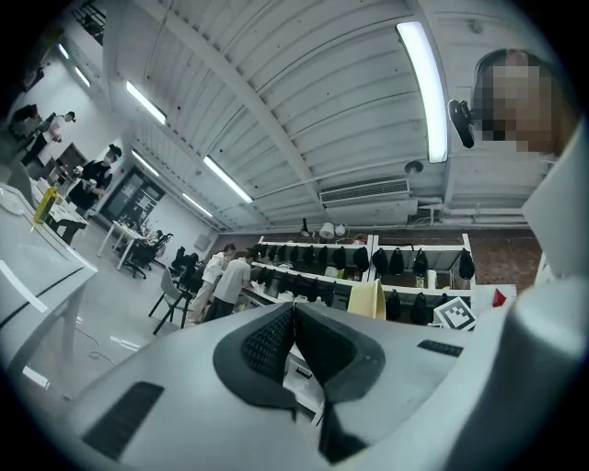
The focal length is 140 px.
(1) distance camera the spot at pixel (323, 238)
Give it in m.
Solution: Somewhere near 2.14 m.
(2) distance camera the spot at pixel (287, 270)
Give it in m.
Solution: Somewhere near 1.94 m.
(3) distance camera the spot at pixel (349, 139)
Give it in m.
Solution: Somewhere near 1.51 m.
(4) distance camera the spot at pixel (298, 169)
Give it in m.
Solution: Somewhere near 1.98 m.
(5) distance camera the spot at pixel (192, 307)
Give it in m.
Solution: Somewhere near 1.86 m.
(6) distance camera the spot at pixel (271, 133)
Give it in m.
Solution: Somewhere near 1.59 m.
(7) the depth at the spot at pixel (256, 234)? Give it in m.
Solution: I'd estimate 4.47 m.
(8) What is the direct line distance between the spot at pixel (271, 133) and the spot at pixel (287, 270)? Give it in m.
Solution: ~1.89 m
